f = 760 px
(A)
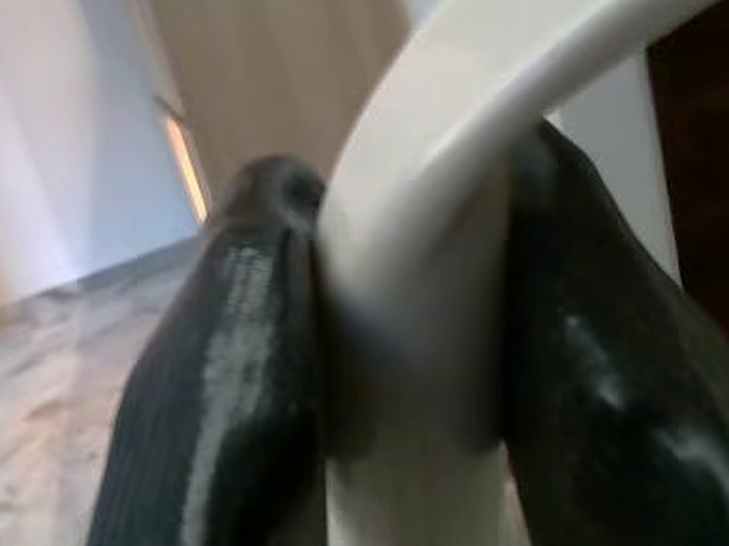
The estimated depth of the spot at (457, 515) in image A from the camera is 87 millimeters.
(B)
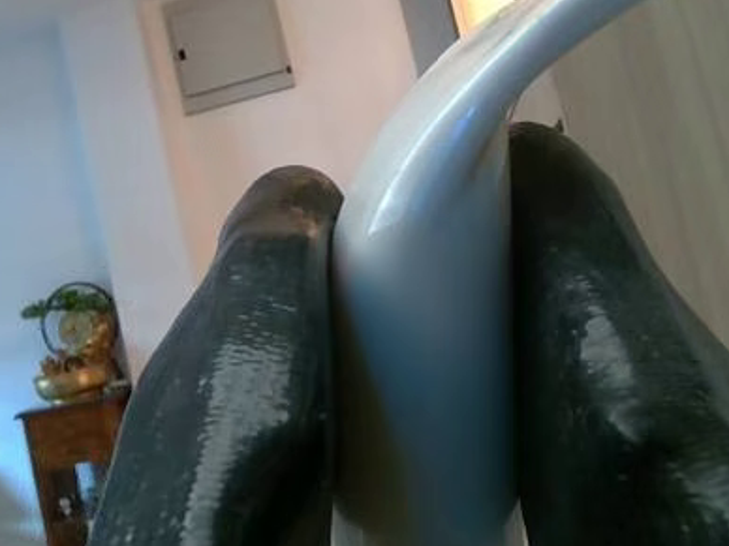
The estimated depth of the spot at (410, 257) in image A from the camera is 66 millimeters.
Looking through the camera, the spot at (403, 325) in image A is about 69 millimeters away.
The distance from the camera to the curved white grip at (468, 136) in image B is 70 millimeters.
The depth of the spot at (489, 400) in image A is 77 millimeters.
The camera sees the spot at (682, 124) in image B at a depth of 744 millimeters.
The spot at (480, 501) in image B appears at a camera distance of 78 millimeters.
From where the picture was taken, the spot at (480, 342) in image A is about 72 millimeters away.
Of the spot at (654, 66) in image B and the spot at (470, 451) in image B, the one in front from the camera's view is the spot at (470, 451) in image B.
